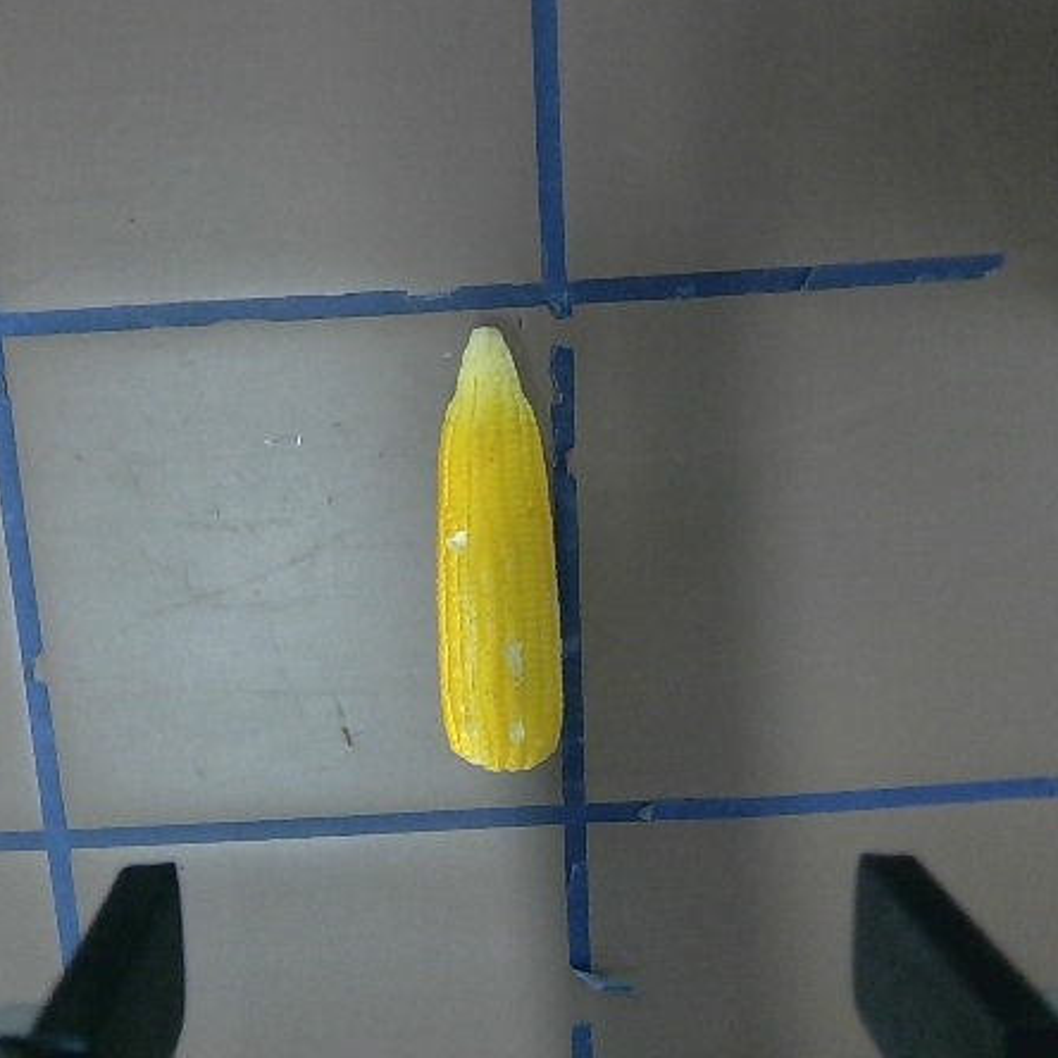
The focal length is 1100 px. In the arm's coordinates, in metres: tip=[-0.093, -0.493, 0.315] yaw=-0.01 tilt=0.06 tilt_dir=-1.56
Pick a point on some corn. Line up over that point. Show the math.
Corn: pixel (501, 561)
Going straight down, the gripper lands at: (458, 517)
Error right in the picture ≈ 0.016 m
Error up in the picture ≈ -0.017 m
Picture right, in the arm's axes = (cos(yaw), sin(yaw)) = (cos(-0.01), sin(-0.01)) = (1.000, -0.010)
Picture up, in the arm's axes = (-sin(yaw), cos(yaw)) = (0.010, 1.000)
Move = error right × picture right + error up × picture up = 0.016 × (1.000, -0.010) + (-0.017) × (0.010, 1.000) = (0.016, -0.017) m
Target = tip + move = (-0.093, -0.493) + (0.016, -0.017) = (-0.077, -0.510) m
Distance to move = √(0.016² + (-0.017)²) = 0.023 m
Lined up to begin with (within 0.02 m)? 0.023 ≥ 0.02, so no
